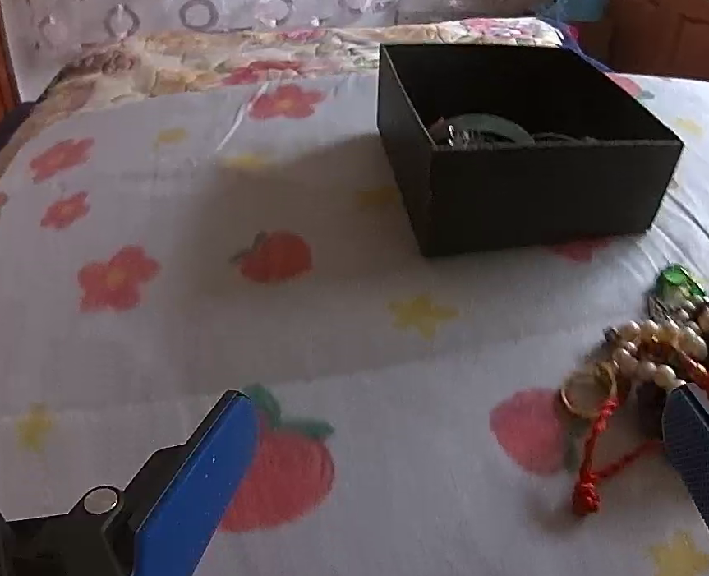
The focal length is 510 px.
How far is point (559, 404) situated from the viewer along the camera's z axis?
6.63 inches

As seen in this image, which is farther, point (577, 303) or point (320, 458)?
point (577, 303)

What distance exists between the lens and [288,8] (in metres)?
1.84

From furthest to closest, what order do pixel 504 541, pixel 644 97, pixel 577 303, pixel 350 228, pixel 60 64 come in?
pixel 60 64 → pixel 644 97 → pixel 350 228 → pixel 577 303 → pixel 504 541

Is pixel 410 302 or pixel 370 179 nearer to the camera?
pixel 410 302

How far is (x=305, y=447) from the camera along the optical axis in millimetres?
164

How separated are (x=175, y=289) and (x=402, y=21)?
2.10 metres

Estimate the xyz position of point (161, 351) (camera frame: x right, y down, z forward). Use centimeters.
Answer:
(-7.9, 2.6, 19.3)

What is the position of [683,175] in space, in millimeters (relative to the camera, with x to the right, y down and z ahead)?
(213, -73, 275)

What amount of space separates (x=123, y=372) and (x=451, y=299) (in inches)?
5.45

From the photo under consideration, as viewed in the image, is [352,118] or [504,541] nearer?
[504,541]

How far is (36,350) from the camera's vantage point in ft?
0.63

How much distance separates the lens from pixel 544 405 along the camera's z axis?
6.64 inches

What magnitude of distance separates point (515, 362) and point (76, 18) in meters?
2.21

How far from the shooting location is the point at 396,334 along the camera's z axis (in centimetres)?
19.6

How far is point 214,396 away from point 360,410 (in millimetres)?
54

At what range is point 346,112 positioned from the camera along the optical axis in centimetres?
33.0

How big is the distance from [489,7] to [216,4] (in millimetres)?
1172

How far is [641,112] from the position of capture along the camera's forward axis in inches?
8.65

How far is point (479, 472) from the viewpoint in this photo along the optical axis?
0.502 ft

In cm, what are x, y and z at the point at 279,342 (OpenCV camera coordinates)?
(-2.9, 2.1, 19.5)

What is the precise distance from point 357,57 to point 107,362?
43.54 inches

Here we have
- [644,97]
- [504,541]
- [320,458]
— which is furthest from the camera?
[644,97]
